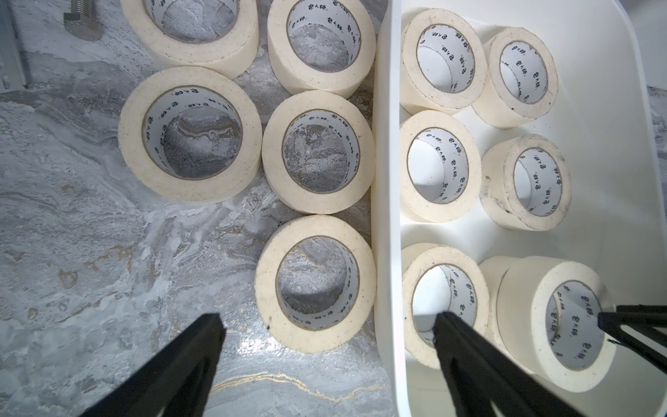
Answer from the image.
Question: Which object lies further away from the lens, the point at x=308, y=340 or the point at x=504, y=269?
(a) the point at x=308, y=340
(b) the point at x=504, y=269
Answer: (b) the point at x=504, y=269

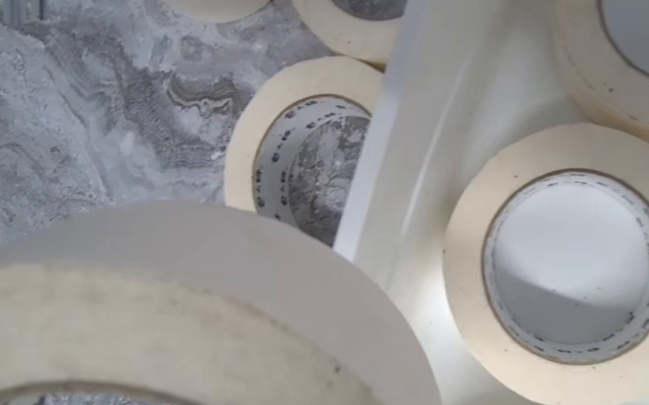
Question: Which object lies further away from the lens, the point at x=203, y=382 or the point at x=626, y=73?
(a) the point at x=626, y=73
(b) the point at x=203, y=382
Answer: (a) the point at x=626, y=73

